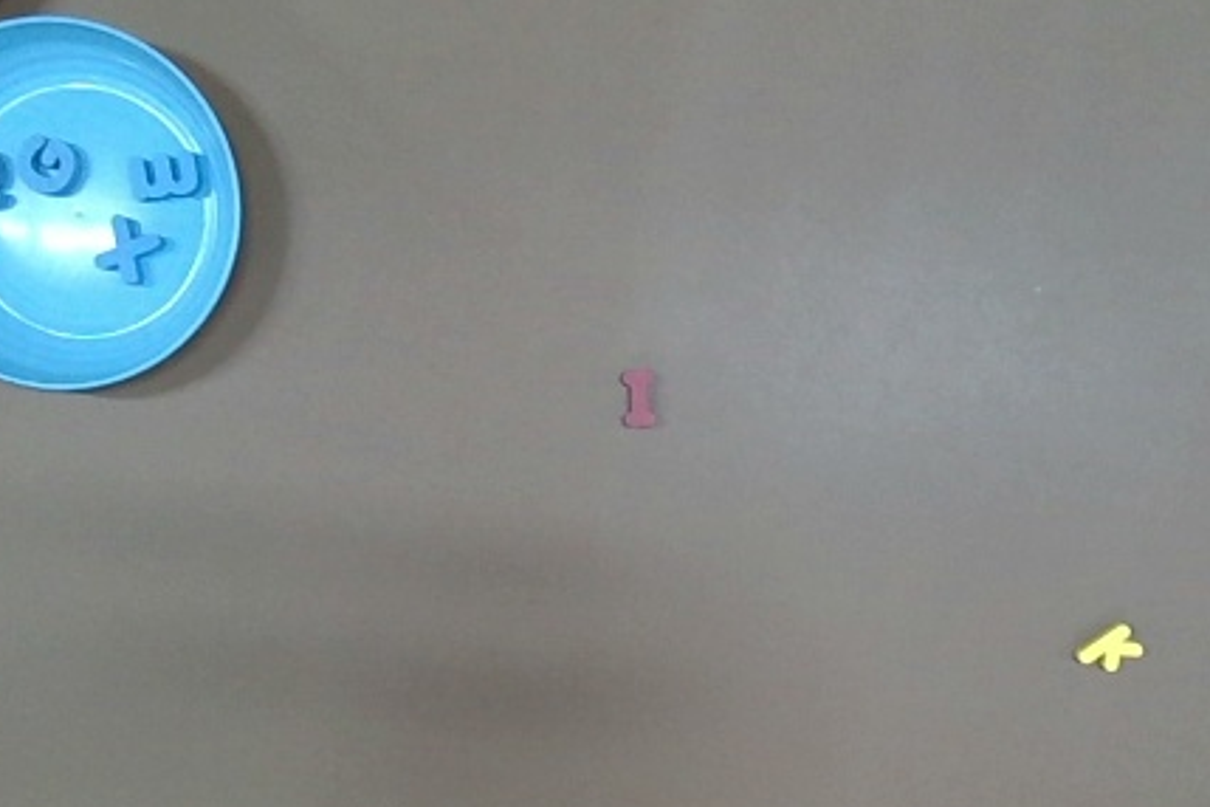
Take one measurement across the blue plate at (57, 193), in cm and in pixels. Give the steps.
True size ≈ 19.7 cm
Edges: (56, 18), (56, 387)
Size in pixels = 387 − 18 = 369 px
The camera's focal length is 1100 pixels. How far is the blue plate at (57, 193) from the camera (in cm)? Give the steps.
Distance from the camera = focal length × true size / size in pixels = 1100 × 19.7 / 369 = 58.7 cm
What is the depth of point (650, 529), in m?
0.624
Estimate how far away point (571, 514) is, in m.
0.623
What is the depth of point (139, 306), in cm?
60.4
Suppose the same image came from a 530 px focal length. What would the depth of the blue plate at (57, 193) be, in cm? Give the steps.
Distance from the camera = focal length × true size / size in pixels = 530 × 19.7 / 369 = 28.3 cm
